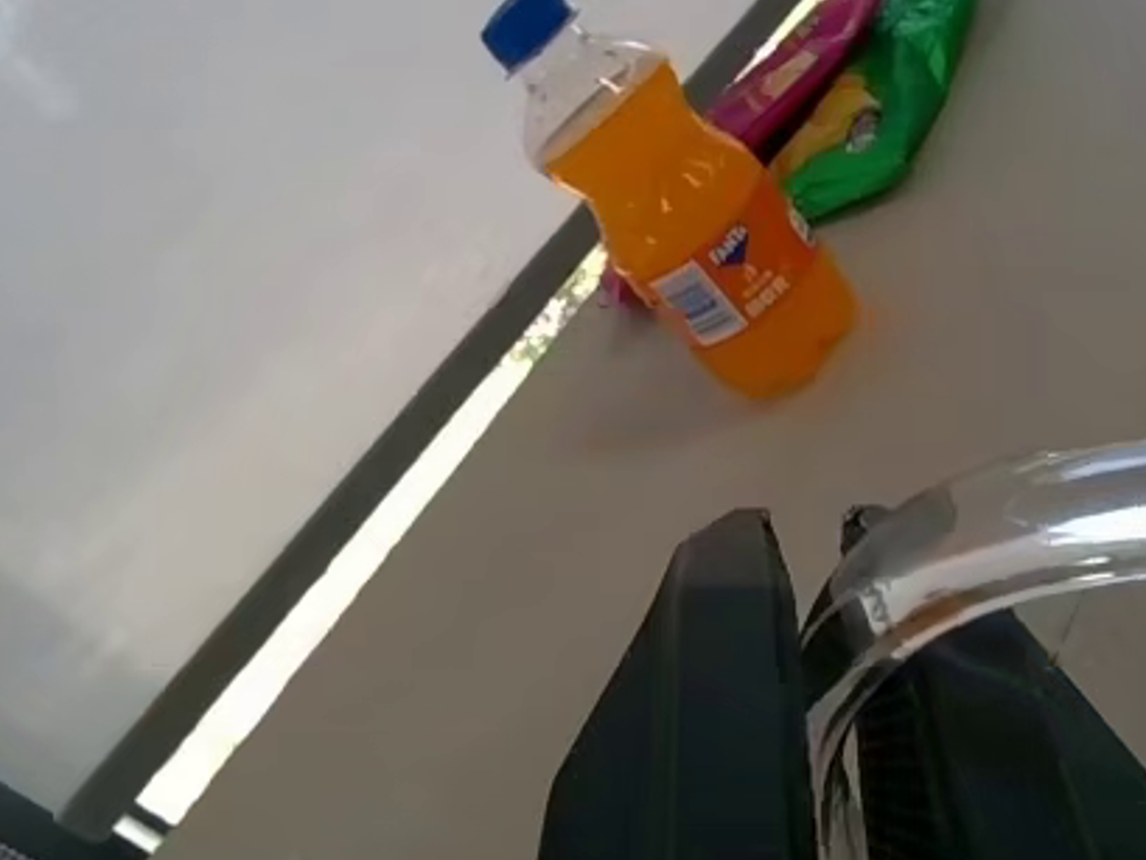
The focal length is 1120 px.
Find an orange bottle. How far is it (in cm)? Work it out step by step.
Pixel: (699, 225)
Edges: (502, 5), (820, 364)
Apparent size = √((820 - 502)² + (364 - 5)²) = 480 px
Real size ≈ 15.7 cm
Depth = focal length × real size / apparent size = 1120 × 15.7 / 480 = 36.6 cm
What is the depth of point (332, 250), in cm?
69.1
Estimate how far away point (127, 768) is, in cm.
61.7
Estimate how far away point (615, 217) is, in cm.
36.2
